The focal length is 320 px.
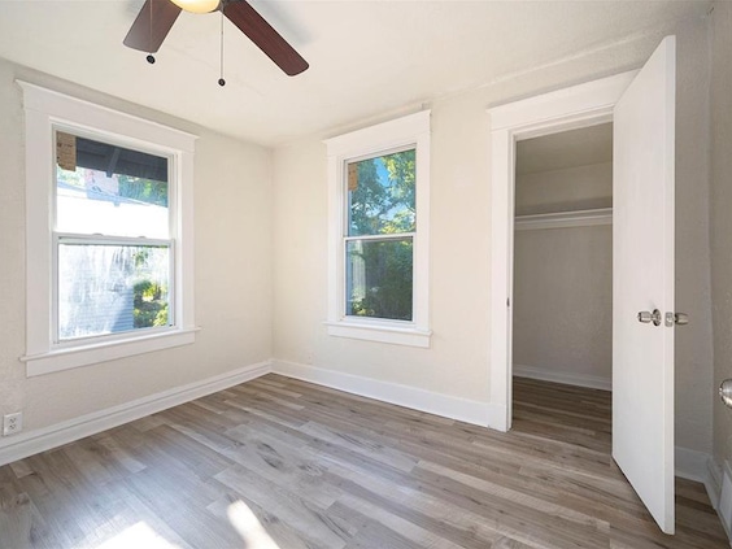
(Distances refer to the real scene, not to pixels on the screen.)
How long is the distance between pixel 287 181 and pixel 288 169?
0.12 meters

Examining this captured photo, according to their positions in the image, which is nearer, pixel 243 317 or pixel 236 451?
pixel 236 451

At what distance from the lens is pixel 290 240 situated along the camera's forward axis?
3.59 meters

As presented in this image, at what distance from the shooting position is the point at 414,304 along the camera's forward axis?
269 cm

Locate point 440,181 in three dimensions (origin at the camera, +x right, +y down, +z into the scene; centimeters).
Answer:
(60, -74, 254)

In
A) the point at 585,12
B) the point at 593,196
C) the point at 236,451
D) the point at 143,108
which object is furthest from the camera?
the point at 593,196

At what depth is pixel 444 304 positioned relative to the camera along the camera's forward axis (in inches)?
101

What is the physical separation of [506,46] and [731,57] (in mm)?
1060

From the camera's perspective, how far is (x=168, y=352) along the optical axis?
2.90 m

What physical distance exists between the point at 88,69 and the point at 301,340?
8.80 ft

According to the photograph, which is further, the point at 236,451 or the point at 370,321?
the point at 370,321

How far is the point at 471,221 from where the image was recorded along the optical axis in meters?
2.40

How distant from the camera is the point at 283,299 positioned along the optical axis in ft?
12.1

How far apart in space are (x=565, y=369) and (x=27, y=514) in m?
4.11

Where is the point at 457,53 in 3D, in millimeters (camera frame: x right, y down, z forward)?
(586, -1399, 2024)

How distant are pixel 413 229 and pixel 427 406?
1.48m

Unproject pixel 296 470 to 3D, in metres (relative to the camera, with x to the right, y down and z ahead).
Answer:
(-0.40, 1.15, 1.92)

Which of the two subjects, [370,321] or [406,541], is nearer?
[406,541]

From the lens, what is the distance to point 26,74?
2.22 meters

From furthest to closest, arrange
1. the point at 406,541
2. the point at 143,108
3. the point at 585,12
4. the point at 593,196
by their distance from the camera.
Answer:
the point at 593,196
the point at 143,108
the point at 585,12
the point at 406,541

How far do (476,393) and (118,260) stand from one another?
300cm

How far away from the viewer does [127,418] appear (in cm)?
262

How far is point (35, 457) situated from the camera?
2.16 meters
